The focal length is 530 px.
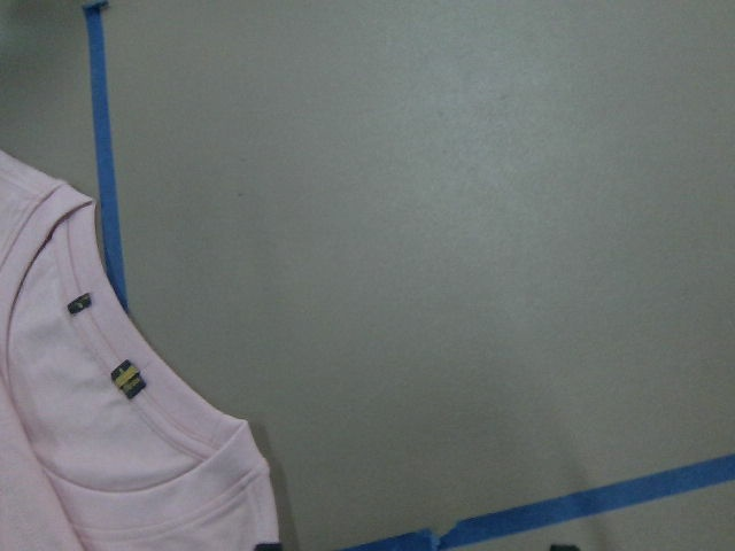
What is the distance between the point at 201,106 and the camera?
30.9cm

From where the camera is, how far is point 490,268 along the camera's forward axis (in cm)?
26.0

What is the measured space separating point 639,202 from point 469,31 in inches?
5.29

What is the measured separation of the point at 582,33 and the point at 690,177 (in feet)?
0.326

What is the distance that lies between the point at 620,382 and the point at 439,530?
0.340 feet

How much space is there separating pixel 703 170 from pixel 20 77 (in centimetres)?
39.7

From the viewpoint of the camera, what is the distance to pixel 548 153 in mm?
275

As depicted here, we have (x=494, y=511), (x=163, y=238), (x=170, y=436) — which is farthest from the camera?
(x=163, y=238)

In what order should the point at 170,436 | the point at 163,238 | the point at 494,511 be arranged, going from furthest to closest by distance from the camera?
the point at 163,238
the point at 170,436
the point at 494,511

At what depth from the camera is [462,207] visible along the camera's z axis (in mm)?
271

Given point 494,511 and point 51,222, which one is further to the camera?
point 51,222

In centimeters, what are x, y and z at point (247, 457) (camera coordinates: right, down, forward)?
(-5.6, 8.5, 24.6)

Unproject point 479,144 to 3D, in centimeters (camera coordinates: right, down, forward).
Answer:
(5.8, -6.9, 28.1)

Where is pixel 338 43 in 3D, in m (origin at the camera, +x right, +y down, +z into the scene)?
(-0.018, -0.135, 0.311)

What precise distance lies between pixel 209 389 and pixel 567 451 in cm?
16.8

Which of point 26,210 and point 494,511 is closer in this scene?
point 494,511

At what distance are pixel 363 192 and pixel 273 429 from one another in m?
0.128

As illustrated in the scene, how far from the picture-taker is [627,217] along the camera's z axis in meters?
0.260

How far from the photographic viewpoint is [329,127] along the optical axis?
0.294 m

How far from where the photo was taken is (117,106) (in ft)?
1.037

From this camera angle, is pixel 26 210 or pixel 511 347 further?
pixel 26 210

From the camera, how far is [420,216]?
27.3 centimetres

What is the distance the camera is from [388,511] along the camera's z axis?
0.234 m
